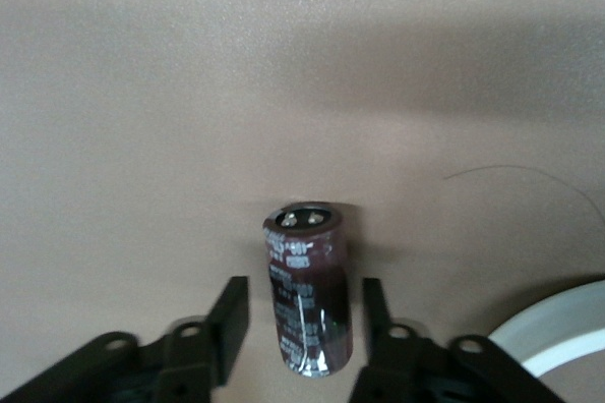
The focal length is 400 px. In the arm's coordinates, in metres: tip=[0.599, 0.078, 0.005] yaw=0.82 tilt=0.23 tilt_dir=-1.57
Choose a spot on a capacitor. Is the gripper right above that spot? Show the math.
Capacitor: pixel (307, 290)
Going straight down, the gripper lands at: (303, 312)
Error right in the image ≈ 0.006 m
Error up in the image ≈ 0.022 m
Image right, in the arm's axes = (cos(yaw), sin(yaw)) = (cos(0.82), sin(0.82)) = (0.682, 0.731)
Image up, in the arm's axes = (-sin(yaw), cos(yaw)) = (-0.731, 0.682)
Move = error right × image right + error up × image up = 0.006 × (0.682, 0.731) + 0.022 × (-0.731, 0.682) = (-0.012, 0.019) m
Target = tip + move = (0.599, 0.078) + (-0.012, 0.019) = (0.587, 0.097) m
Distance to move = √((-0.012)² + 0.019²) = 0.022 m
Lined up (within 0.02 m)? 0.022 ≥ 0.02, so no
